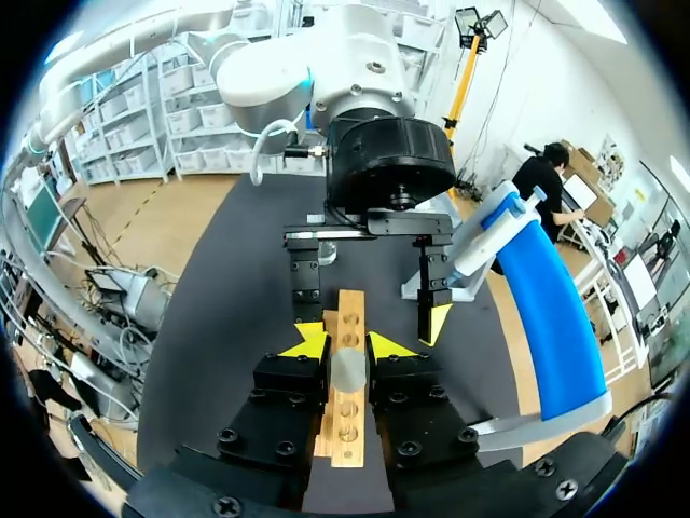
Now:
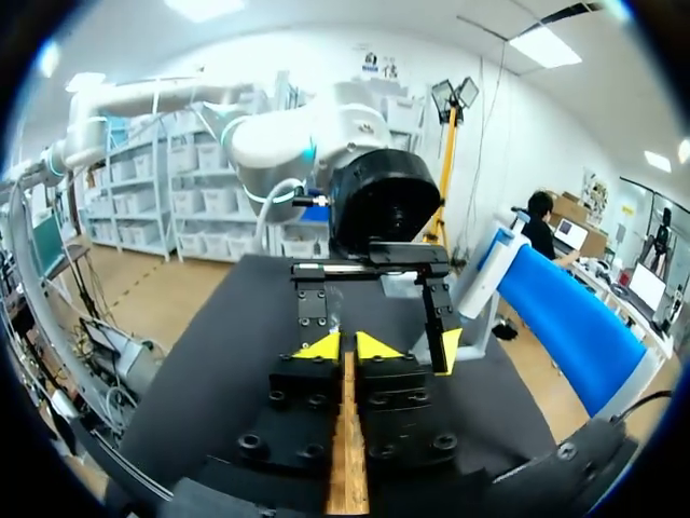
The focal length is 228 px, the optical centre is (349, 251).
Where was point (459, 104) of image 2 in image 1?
[484, 33]
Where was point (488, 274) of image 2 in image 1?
[491, 240]
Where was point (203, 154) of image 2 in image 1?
[197, 72]
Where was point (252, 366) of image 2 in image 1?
[253, 297]
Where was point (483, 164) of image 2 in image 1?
[502, 95]
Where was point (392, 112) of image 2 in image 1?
[409, 28]
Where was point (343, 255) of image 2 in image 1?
[339, 219]
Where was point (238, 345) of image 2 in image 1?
[239, 276]
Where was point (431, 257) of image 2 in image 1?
[434, 228]
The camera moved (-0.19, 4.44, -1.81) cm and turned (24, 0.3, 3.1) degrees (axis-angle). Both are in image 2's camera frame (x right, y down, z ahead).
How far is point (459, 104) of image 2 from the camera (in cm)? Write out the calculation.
In image 1: (484, 33)
Lens distortion: too large to triangulate
Estimated depth ≈ 132.6 cm
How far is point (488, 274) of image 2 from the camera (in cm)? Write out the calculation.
In image 1: (491, 240)
Lens distortion: too large to triangulate
Estimated depth ≈ 22.9 cm
